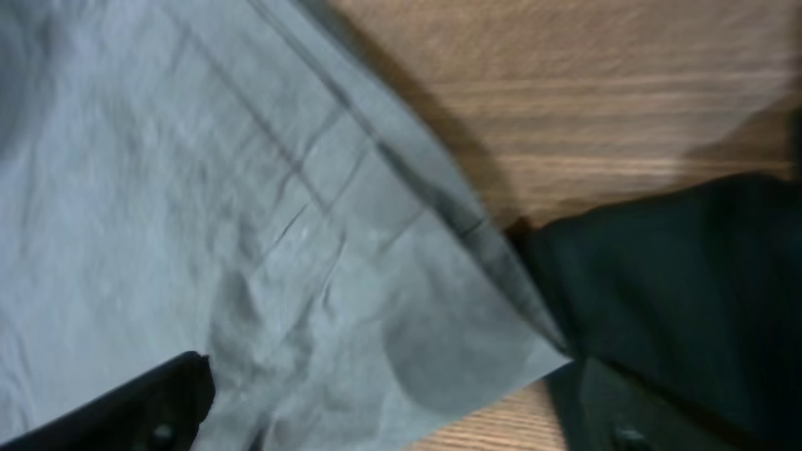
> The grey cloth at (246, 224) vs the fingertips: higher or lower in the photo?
Higher.
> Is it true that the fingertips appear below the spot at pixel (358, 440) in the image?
No.
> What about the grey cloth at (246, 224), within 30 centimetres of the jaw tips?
Yes.
